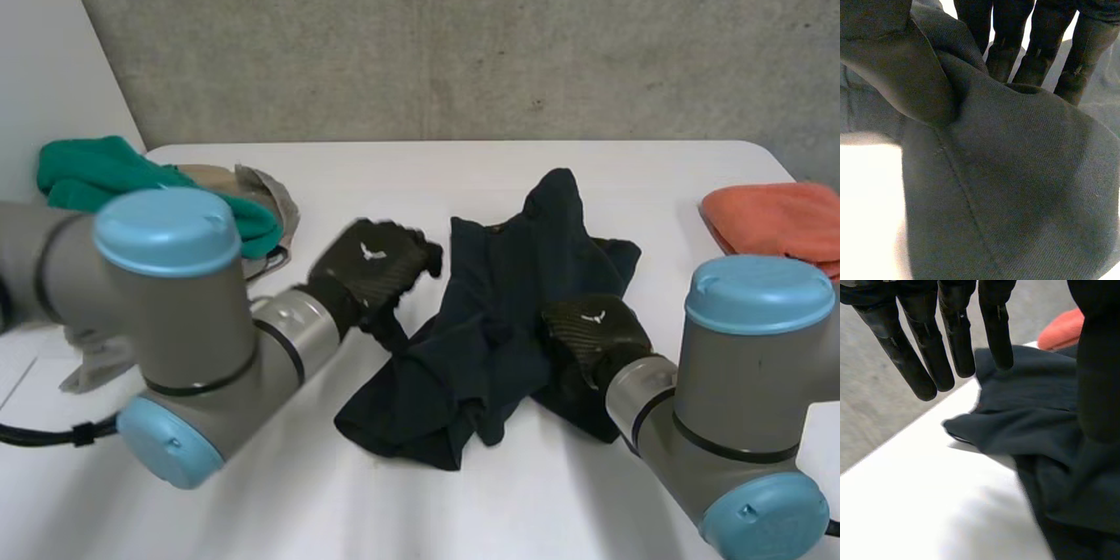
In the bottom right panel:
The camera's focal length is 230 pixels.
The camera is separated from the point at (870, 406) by 0.606 meters.
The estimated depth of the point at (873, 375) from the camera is 0.607 meters.
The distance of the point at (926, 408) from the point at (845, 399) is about 0.209 meters.
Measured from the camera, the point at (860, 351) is 0.586 meters away.
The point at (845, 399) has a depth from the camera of 0.571 meters.
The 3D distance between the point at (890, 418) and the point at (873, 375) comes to 0.119 meters.
